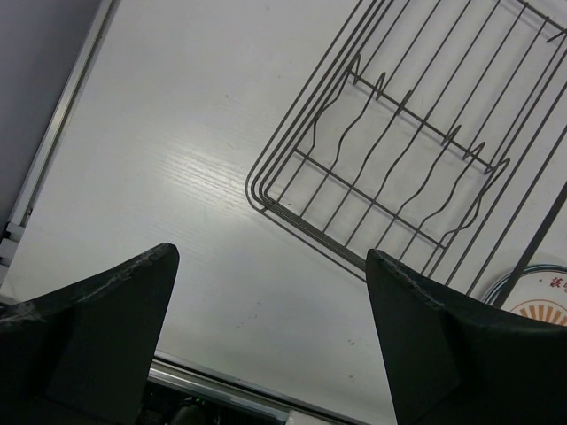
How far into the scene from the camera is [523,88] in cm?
42.5

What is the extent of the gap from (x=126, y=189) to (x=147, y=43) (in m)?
0.17

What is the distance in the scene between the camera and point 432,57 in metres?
0.41

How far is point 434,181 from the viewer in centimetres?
41.5

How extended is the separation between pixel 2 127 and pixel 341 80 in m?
0.37

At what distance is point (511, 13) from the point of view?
0.42m

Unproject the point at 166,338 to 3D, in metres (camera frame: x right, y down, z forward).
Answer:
(-0.132, 0.139, 0.391)

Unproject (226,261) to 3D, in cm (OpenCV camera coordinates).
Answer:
(-6.5, 5.2, 39.6)

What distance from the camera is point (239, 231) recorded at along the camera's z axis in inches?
15.62

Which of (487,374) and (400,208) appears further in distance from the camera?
(400,208)

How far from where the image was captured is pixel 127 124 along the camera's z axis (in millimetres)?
389

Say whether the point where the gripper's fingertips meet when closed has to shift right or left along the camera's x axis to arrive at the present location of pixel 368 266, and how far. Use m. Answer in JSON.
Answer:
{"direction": "right", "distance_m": 0.041}

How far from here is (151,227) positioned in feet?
1.28

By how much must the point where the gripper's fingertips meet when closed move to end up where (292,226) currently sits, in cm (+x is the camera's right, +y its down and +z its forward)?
(1.7, -0.5, 25.1)

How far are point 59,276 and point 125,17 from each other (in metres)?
0.30

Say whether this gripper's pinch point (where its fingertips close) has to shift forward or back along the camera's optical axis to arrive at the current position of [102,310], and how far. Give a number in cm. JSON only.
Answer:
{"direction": "back", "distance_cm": 5.9}

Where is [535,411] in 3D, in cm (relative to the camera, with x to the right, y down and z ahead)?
(3.9, 3.1, 5.4)

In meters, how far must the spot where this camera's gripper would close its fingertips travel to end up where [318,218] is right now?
0.26

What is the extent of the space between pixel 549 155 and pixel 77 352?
524 mm

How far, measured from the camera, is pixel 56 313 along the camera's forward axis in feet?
0.24

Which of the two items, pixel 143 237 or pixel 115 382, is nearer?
pixel 115 382

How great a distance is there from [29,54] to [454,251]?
20.33 inches

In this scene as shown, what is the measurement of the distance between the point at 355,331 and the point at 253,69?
327mm

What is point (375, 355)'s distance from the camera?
0.41m

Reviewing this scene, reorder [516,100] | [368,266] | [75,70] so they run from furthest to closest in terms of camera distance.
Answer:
[516,100] → [75,70] → [368,266]

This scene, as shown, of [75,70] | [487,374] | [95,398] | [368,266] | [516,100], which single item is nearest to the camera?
[487,374]

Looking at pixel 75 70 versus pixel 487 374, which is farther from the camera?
pixel 75 70
